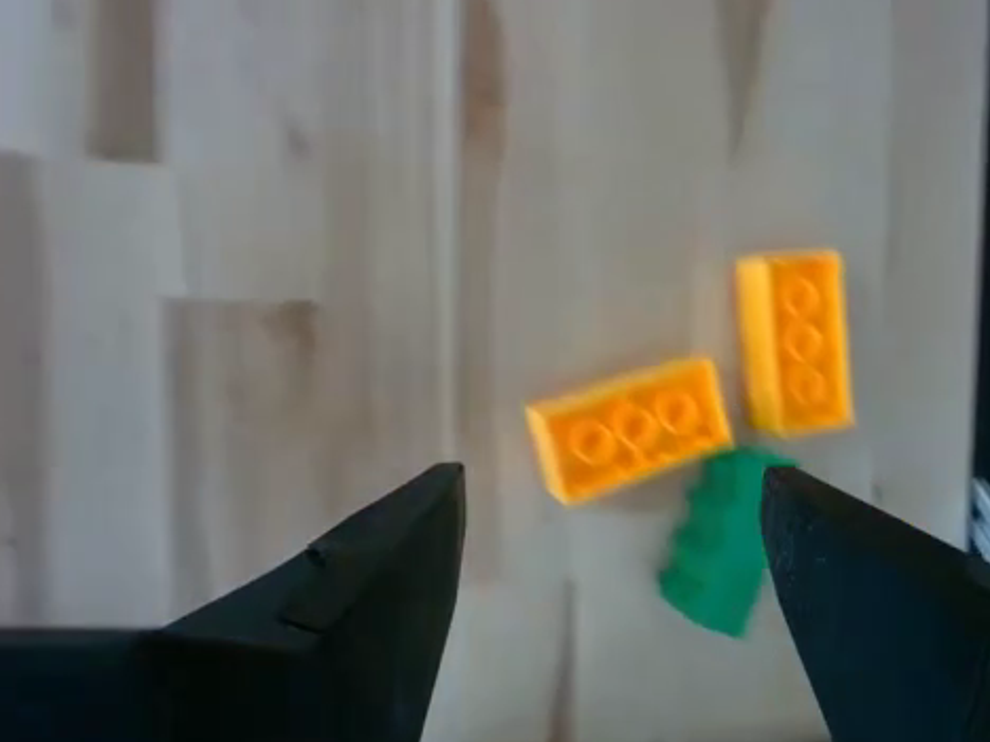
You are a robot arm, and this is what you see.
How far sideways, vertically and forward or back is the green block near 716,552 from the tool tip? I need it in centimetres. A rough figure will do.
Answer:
4 centimetres to the right, 8 centimetres down and 11 centimetres forward.
